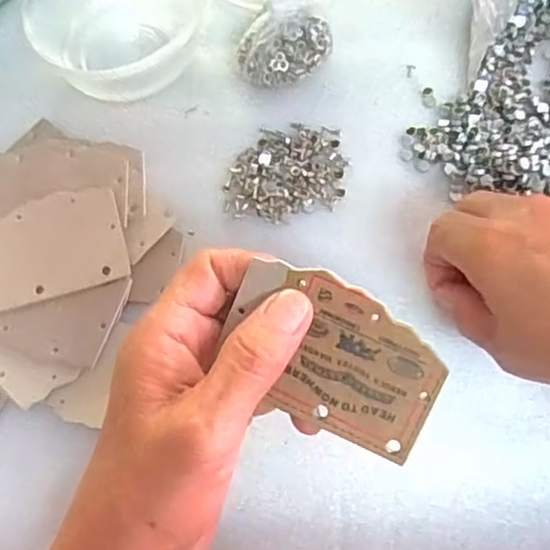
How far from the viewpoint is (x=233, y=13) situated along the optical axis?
415mm

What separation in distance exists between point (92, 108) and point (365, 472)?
0.891 ft

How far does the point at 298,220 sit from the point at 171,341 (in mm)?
147

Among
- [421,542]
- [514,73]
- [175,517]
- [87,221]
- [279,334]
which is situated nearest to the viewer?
[175,517]

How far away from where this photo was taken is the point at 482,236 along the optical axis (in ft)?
0.83

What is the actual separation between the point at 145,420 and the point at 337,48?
27.9 centimetres

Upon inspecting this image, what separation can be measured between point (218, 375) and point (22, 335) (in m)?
0.16

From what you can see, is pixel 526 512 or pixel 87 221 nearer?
pixel 526 512

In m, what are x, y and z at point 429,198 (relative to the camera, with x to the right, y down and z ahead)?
(0.087, -0.043, 0.349)

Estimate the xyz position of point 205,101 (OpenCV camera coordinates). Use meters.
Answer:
(-0.044, -0.109, 0.391)

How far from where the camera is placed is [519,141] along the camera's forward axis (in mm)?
344

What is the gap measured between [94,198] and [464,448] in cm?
22.8

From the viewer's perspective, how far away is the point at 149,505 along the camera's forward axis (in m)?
0.20

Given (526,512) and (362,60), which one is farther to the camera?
(362,60)

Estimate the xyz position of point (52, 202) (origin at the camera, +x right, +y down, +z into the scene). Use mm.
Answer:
(-121, -39, 335)

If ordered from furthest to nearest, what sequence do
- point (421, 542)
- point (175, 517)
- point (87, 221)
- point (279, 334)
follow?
point (87, 221)
point (421, 542)
point (279, 334)
point (175, 517)

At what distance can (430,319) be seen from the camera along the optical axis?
32.6 cm

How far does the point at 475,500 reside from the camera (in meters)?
0.29

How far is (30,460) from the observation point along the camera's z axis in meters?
0.31

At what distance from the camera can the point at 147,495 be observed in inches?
7.89

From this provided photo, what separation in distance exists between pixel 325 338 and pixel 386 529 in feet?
0.37

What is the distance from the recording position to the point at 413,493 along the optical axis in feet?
0.96

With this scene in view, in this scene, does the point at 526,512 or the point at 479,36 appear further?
the point at 479,36
